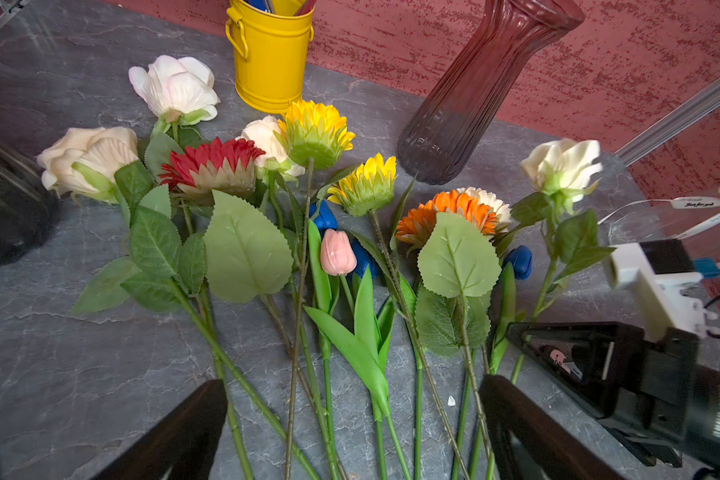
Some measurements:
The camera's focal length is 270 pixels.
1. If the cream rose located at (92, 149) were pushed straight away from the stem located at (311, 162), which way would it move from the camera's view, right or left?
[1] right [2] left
[2] left
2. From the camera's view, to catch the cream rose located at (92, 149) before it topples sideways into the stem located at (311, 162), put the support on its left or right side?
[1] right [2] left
[1] right
